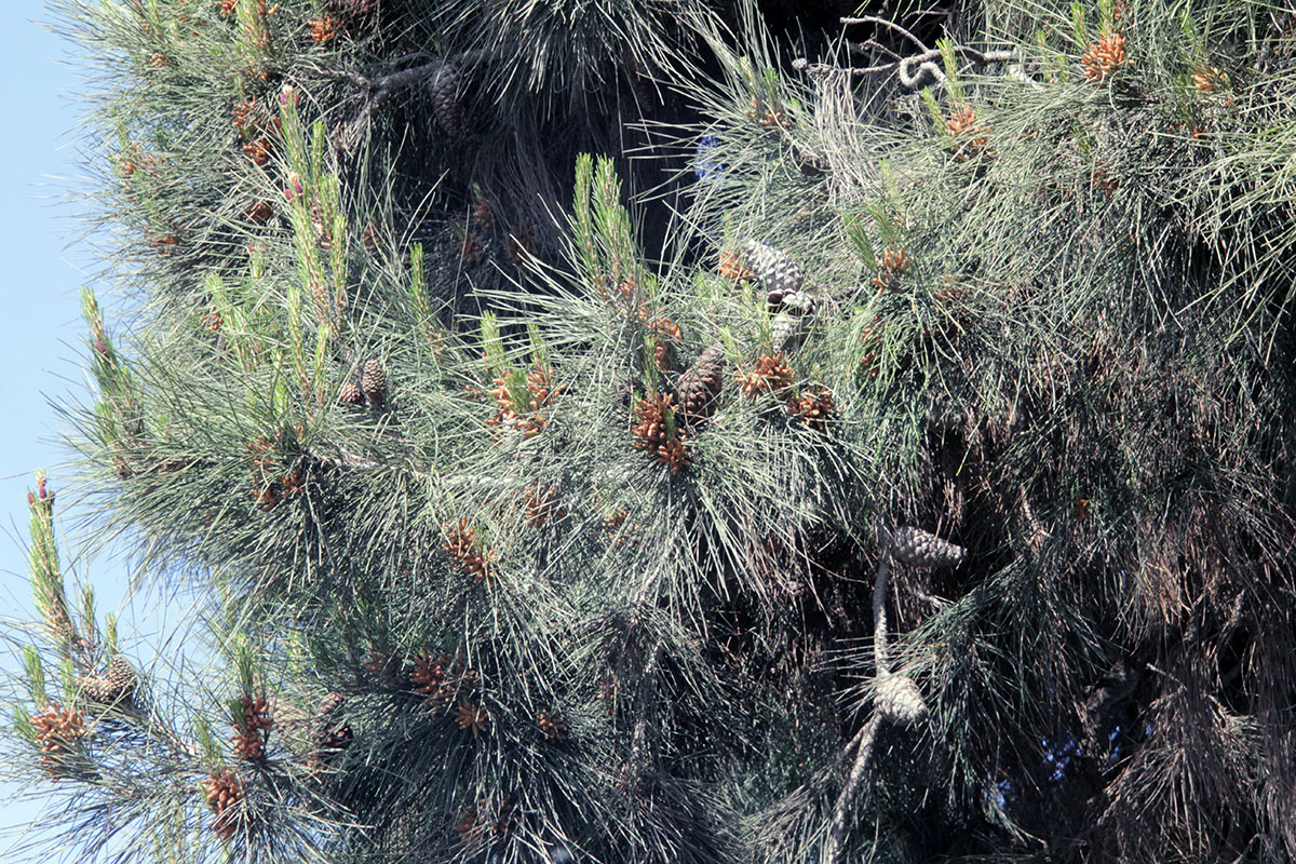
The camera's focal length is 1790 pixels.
What's farther from the viewpoint: the surface at (x=1123, y=27) or the surface at (x=822, y=205)? Tell me briefly. -> My answer is the surface at (x=822, y=205).
I want to know how far the pine cone near (x=701, y=385) is from the camera. Tell me briefly. -> About 1.62 metres from the camera.
how far the pine cone near (x=701, y=385) from the surface at (x=549, y=370)
Tell me briefly. -> About 0.16 metres apart.
How far does the surface at (x=549, y=370) lie from the point of view of this shot? Tell me briefly. -> Depth: 1.68 metres.
How far off is the surface at (x=1102, y=286) from whoever took this picture? Tell me briefly. -> Roughly 1.58 metres from the viewpoint.
